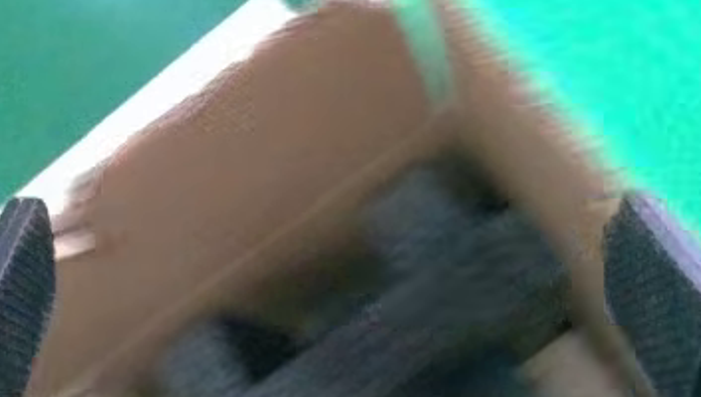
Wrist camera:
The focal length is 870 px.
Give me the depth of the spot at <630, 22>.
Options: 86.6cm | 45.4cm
45.4cm
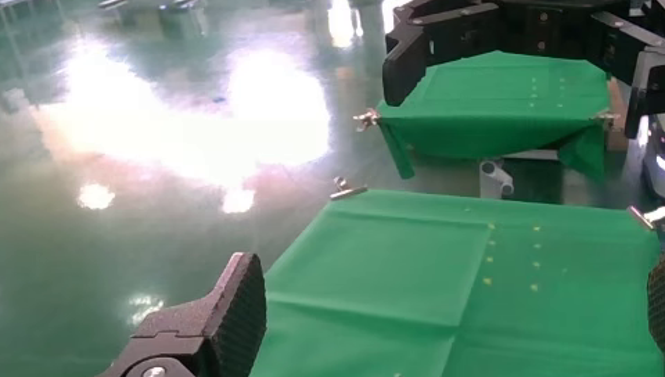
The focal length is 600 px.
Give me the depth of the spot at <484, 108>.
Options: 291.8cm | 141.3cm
141.3cm
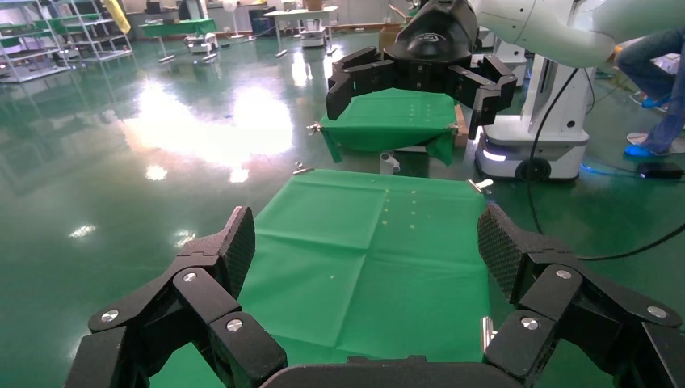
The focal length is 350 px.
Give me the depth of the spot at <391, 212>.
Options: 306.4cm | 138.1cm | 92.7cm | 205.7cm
92.7cm
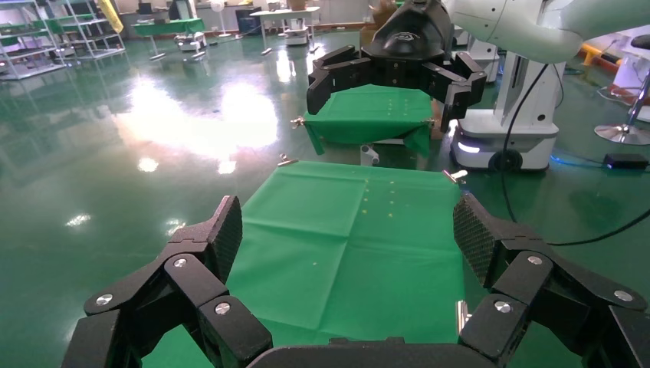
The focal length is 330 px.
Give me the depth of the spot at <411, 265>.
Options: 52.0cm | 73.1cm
73.1cm
